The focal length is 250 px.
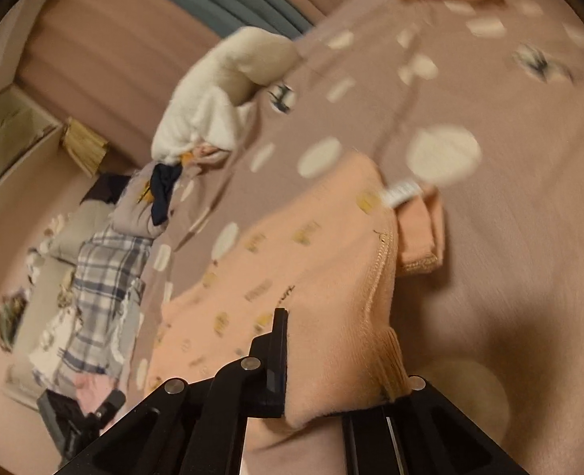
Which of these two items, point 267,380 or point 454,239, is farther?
point 454,239

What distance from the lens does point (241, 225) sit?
351mm

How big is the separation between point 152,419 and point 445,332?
0.424ft

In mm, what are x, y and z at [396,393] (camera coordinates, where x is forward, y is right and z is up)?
(63, 34, -50)

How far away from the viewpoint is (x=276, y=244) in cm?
20.9

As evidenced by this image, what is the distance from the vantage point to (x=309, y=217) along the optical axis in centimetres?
19.9

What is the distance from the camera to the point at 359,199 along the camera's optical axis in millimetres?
176

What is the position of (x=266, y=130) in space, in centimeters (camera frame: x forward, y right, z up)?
(50.2, -5.4, 23.4)

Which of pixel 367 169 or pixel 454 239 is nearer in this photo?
pixel 454 239

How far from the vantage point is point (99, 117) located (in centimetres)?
107.4

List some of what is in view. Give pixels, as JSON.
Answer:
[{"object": "folded-under sleeve", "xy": [423, 237]}, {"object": "white label", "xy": [401, 191]}]

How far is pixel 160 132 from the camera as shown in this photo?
67.5 cm

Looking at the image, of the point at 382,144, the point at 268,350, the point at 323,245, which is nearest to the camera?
the point at 268,350

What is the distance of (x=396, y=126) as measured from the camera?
212mm

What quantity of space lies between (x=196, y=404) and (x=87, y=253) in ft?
3.300

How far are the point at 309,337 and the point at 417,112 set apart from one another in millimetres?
232

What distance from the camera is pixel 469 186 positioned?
0.426 feet

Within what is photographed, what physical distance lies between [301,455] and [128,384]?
48.2 centimetres
